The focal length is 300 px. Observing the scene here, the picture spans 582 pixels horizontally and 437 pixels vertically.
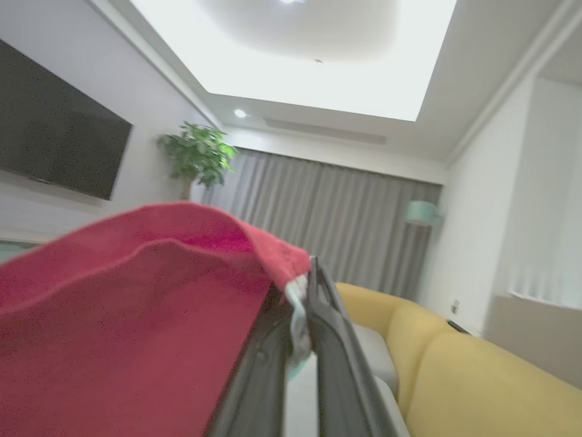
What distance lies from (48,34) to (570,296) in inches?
131.87

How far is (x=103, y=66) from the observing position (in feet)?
8.02

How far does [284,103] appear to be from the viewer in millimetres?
3280

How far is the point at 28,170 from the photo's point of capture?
6.553 feet

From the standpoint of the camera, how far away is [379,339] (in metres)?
2.21

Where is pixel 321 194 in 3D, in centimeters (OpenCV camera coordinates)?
(37.7, -29.6, 377.5)

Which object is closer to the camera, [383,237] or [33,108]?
[33,108]

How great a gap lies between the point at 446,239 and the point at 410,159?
4.066ft

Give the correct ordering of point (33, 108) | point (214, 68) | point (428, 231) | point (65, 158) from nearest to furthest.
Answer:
point (33, 108) < point (65, 158) < point (214, 68) < point (428, 231)

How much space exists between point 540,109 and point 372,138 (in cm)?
192.7

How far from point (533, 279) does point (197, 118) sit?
359.3cm

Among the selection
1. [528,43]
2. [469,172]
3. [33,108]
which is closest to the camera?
[528,43]

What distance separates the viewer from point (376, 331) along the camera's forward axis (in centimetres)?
249.1

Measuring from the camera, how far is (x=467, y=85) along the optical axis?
2245 millimetres

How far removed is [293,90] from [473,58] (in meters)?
1.55

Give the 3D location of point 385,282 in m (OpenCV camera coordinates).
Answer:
(1.106, 0.746, 3.408)

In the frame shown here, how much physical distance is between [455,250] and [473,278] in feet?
1.82

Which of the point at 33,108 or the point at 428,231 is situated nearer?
the point at 33,108

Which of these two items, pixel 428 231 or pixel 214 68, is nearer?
pixel 214 68

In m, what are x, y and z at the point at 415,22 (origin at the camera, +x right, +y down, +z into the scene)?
(0.762, -1.198, 1.873)

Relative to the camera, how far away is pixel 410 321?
1.78 meters

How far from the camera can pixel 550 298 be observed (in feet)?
4.48

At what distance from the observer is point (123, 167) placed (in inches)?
110.61
